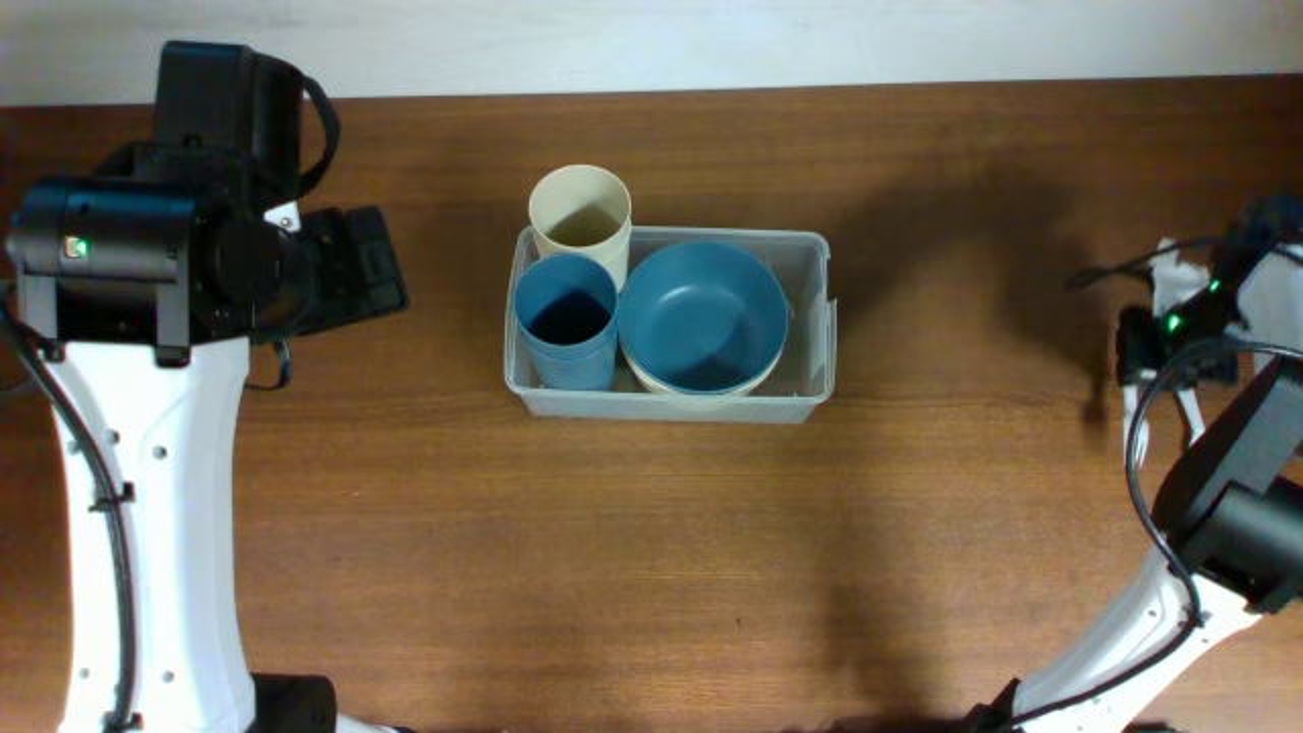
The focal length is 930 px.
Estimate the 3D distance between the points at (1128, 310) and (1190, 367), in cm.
7.3
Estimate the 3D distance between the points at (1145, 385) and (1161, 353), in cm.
4.1
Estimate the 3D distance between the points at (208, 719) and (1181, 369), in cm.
80.4
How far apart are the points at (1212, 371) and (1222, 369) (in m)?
0.010
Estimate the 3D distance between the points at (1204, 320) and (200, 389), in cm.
75.6
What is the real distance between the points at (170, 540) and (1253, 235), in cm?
73.8
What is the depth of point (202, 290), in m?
0.362
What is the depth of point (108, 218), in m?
0.352
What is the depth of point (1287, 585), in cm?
53.8
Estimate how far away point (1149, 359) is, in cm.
83.9
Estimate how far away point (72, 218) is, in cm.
35.3
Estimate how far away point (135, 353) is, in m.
0.356
